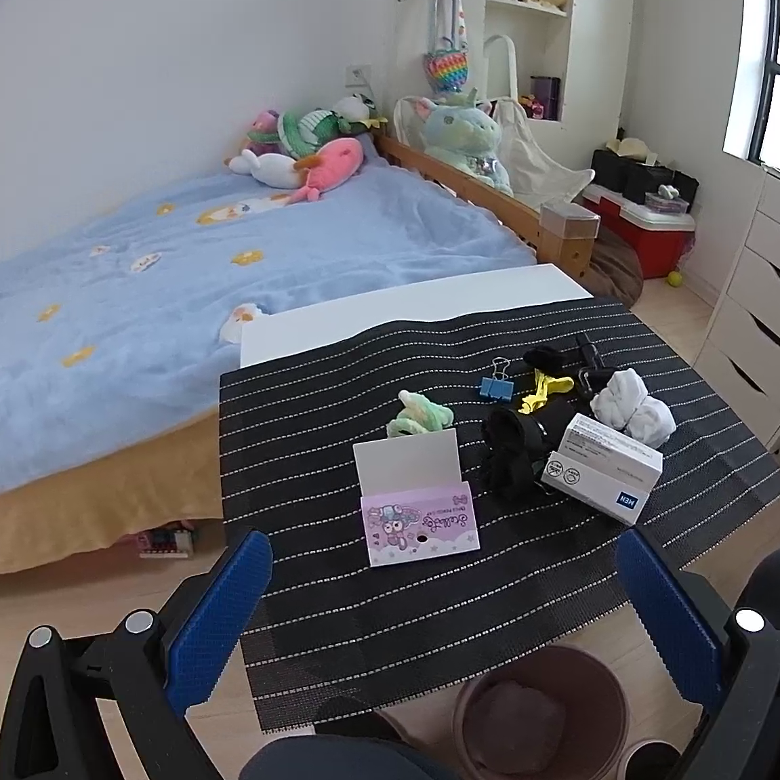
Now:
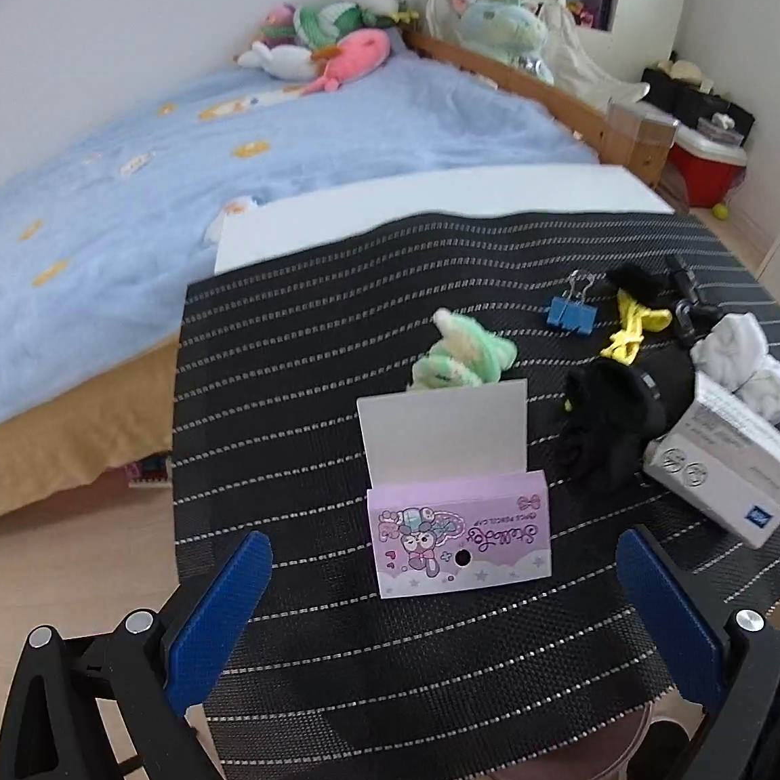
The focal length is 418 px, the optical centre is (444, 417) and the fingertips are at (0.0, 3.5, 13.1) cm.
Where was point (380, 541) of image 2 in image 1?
[369, 527]
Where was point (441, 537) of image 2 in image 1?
[406, 523]
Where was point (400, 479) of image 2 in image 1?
[380, 492]
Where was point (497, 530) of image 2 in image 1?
[441, 518]
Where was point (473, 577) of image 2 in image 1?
[429, 549]
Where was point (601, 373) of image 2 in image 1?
[498, 418]
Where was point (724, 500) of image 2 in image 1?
[598, 492]
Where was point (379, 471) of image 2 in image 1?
[366, 489]
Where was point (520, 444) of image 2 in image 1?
[456, 468]
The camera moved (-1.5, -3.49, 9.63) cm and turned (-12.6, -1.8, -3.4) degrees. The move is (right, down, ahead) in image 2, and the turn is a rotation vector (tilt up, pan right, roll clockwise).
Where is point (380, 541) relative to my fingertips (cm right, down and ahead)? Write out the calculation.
Same point in image 1: (369, 527)
Lens distortion: small
Without the rotation = (369, 527) rotated by (12.6, 1.8, 3.4) degrees = (381, 428)
Parallax in y = 428 - 541 = -113 px
Pixels from centre = 428 - 417 = 11 px
Depth = (focal length · move down - pixels from centre · move ahead) / parallax = (418 · (-3.49) - 11 · 9.63) / (-113) = (-1458.82 - 105.93) / (-113) = -1564.75 / (-113) = 13.8 cm
Right of the camera ≈ -2.2 cm
Down from the camera ≈ 4.3 cm
Offset = (right, down, depth) - fingertips = (-2.2, 4.3, 13.8) - (0.0, 3.5, 13.1) = (-2.2, 0.8, 0.7) cm
Between the fingers? maybe
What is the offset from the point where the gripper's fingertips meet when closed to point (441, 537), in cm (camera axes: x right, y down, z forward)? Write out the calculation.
Same point in image 1: (406, 523)
Lens distortion: small
Without the rotation = (406, 523) rotated by (12.6, 1.8, 3.4) degrees = (417, 427)
Parallax in y = 427 - 537 = -110 px
Pixels from centre = 427 - 417 = 10 px
Depth = (focal length · move down - pixels from centre · move ahead) / parallax = (418 · (-3.49) - 10 · 9.63) / (-110) = (-1458.82 - 96.3) / (-110) = -1555.12 / (-110) = 14.1 cm
Right of the camera = (x - centre x) · depth / focal length = (441 - 444) · 14.1 / 418 = -0.1 cm
Down from the camera = (y - centre y) · depth / focal length = (537 - 417) · 14.1 / 418 = 4.0 cm
Offset = (right, down, depth) - fingertips = (-0.1, 4.0, 14.1) - (0.0, 3.5, 13.1) = (-0.1, 0.5, 1.0) cm
Between the fingers? maybe
